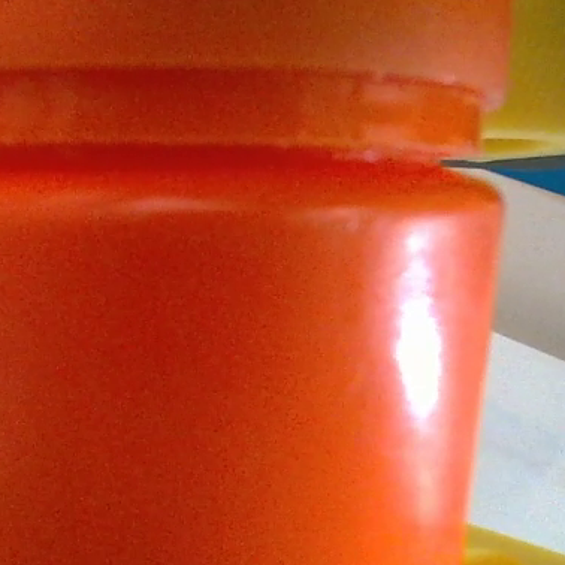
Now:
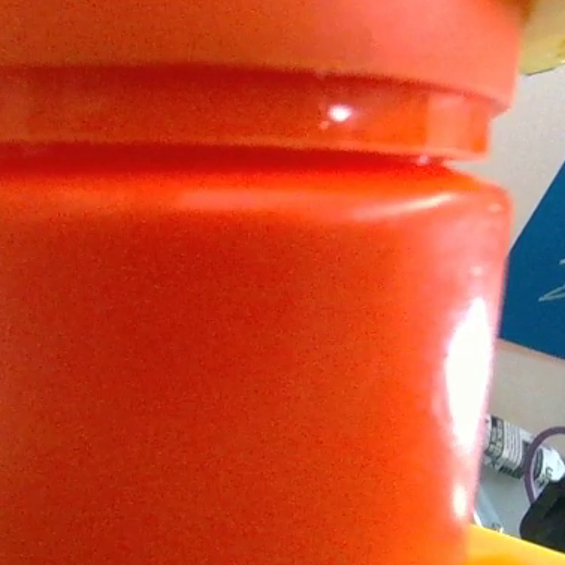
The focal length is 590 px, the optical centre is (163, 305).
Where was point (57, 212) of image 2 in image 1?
moved
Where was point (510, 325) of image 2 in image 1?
out of view
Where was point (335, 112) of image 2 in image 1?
moved
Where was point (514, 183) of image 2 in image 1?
out of view
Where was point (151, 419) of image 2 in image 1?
moved
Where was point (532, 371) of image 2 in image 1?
out of view
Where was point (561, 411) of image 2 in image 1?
out of view
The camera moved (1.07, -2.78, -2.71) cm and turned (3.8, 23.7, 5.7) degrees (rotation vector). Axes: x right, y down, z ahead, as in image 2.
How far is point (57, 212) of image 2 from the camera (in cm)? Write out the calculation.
Match in image 1: it moved, so can't triangulate
Depth by eye ≈ 4.4 cm
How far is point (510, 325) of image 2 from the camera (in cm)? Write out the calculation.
Match in image 1: out of view, so can't triangulate
Depth by eye ≈ 67.5 cm
